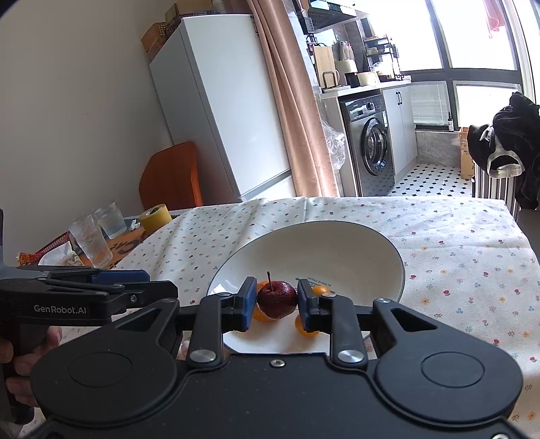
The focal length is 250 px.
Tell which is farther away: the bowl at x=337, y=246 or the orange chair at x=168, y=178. The orange chair is further.
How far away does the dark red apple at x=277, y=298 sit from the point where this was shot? 12.1 cm or so.
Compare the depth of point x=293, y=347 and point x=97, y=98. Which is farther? Point x=97, y=98 is deeper.
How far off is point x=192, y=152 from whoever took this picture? About 111.5 cm from the camera.
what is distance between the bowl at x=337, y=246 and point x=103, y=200 I get 132.2 cm.
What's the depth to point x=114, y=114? I'd say 107.7 cm.
